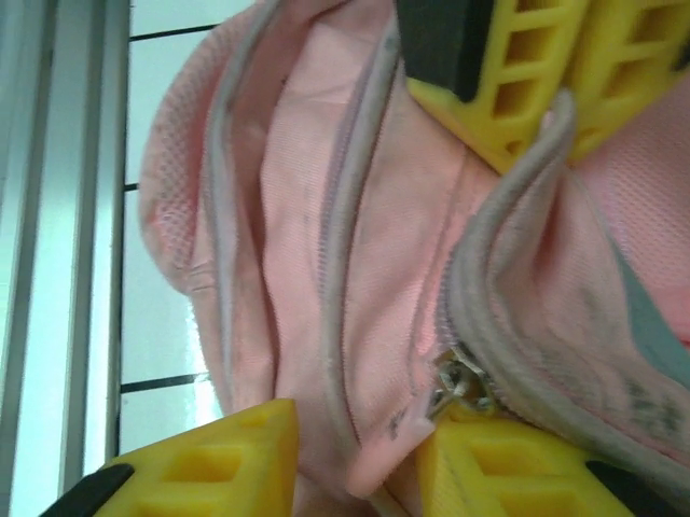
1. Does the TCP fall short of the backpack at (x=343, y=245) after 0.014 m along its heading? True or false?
True.
